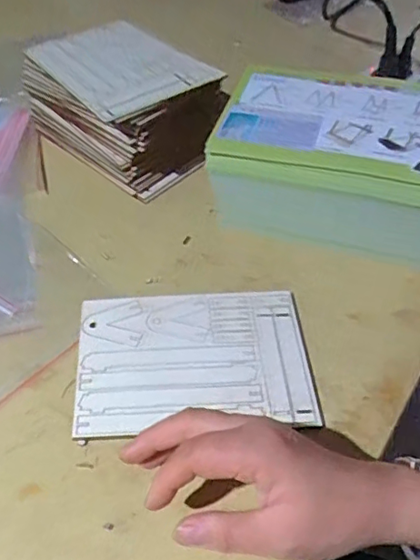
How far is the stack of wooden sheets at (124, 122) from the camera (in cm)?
60.1
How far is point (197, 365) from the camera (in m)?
0.436
